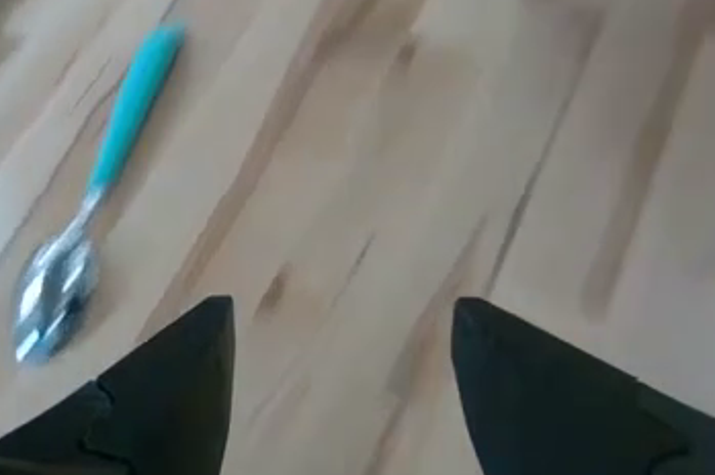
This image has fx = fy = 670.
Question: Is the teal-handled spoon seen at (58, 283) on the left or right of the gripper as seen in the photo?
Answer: Easy: left.

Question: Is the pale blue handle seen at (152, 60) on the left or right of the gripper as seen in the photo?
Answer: Easy: left.

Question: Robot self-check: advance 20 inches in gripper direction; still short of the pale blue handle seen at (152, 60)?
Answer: no

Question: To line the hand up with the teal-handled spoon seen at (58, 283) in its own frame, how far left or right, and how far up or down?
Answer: The alignment correction needed for the teal-handled spoon seen at (58, 283) in the end effector's frame is 116 millimetres to the left and 83 millimetres down.

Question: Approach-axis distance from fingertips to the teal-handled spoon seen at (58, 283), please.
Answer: The teal-handled spoon seen at (58, 283) is 182 millimetres ahead.

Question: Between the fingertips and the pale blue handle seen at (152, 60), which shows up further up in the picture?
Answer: The pale blue handle seen at (152, 60) is further up in the picture.

